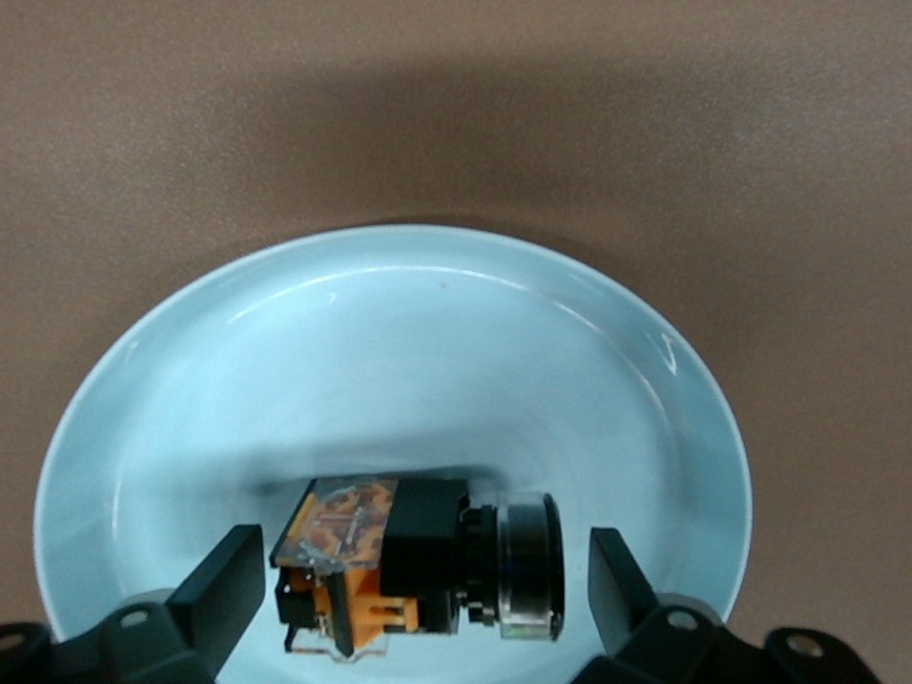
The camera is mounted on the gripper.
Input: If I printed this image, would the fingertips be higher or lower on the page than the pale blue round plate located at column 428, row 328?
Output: In the image, the fingertips appear lower than the pale blue round plate located at column 428, row 328.
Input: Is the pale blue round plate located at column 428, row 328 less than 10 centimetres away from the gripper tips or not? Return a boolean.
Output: True
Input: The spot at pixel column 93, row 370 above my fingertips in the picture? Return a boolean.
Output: True.
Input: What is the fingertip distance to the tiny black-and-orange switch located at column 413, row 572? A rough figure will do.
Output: Estimated at 4 centimetres.
